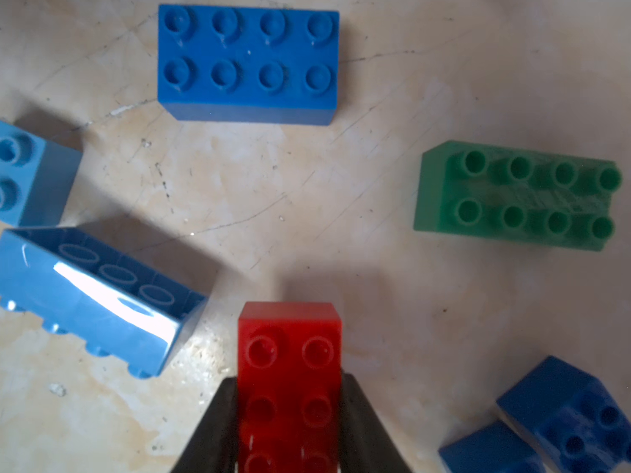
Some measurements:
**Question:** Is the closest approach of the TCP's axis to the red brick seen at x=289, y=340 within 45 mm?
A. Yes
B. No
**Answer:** A

